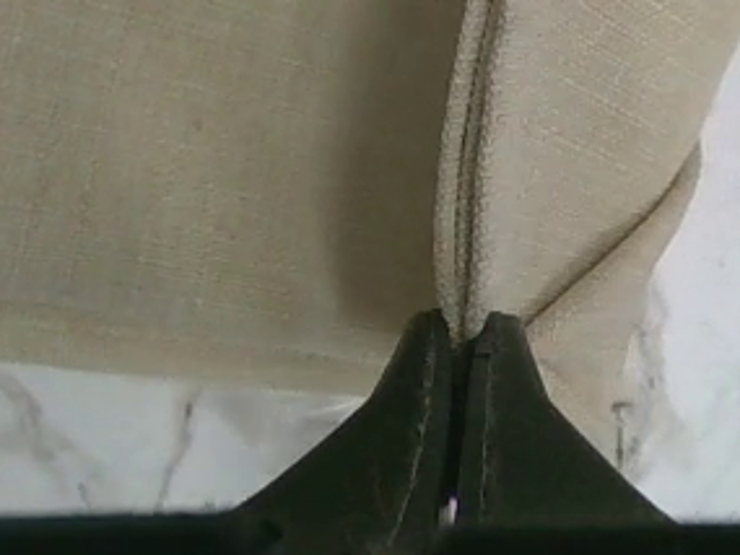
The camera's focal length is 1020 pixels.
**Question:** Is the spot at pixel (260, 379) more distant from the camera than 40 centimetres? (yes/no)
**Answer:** No.

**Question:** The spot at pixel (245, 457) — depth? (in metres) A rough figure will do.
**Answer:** 0.22 metres.

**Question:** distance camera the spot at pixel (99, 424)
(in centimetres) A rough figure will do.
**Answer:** 20 centimetres.

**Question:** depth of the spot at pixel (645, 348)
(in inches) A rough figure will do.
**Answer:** 9 inches.

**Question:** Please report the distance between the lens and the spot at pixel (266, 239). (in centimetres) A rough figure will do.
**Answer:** 18 centimetres.

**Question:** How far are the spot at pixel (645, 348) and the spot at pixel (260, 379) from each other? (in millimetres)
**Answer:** 89 millimetres.

